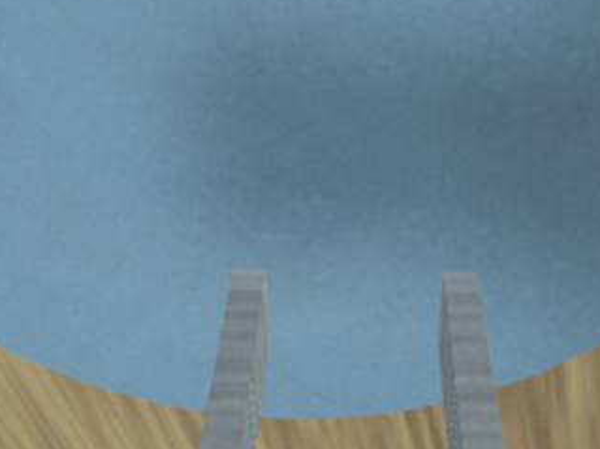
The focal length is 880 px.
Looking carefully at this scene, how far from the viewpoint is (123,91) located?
18.2cm

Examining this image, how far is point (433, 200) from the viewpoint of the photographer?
0.636 feet

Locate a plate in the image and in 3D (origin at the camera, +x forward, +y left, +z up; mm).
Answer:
(275, 17), at (170, 5, 40)

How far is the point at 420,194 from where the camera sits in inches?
7.60

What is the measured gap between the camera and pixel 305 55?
0.572ft
